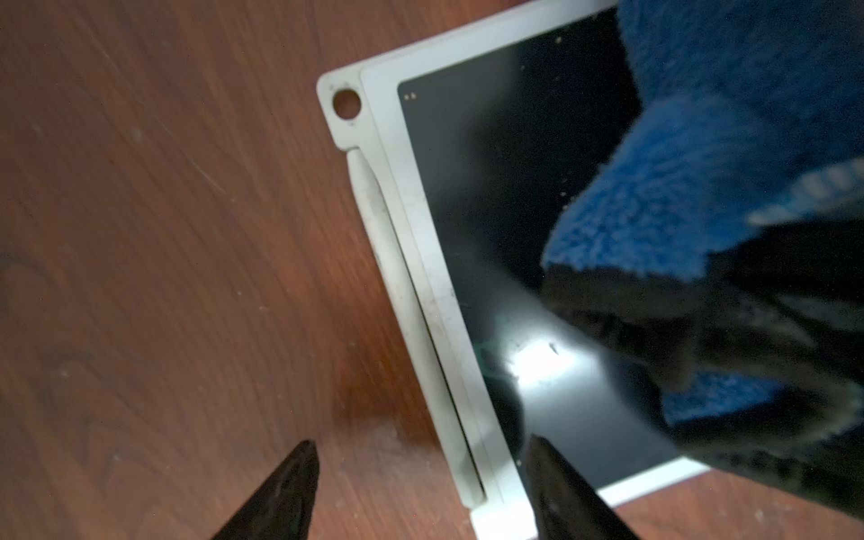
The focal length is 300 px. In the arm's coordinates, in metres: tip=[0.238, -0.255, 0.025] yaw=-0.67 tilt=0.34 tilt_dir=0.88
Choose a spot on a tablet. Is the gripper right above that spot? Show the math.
Tablet: at (499, 109)
Going straight down, the gripper lands at: (425, 426)
Offset right in the image ≈ 0.023 m
Offset up in the image ≈ 0.098 m
Image right, in the arm's axes = (cos(yaw), sin(yaw)) = (cos(-0.67), sin(-0.67)) = (0.784, -0.621)
Image up, in the arm's axes = (-sin(yaw), cos(yaw)) = (0.621, 0.784)
Move = offset right · image right + offset up · image up = 0.023 · (0.784, -0.621) + 0.098 · (0.621, 0.784) = (0.079, 0.063) m
Target = tip + move = (0.238, -0.255) + (0.079, 0.063) = (0.317, -0.192) m
Length of the move = √(0.079² + 0.063²) = 0.101 m
Lined up (within 0.02 m)? 0.101 ≥ 0.02, so no
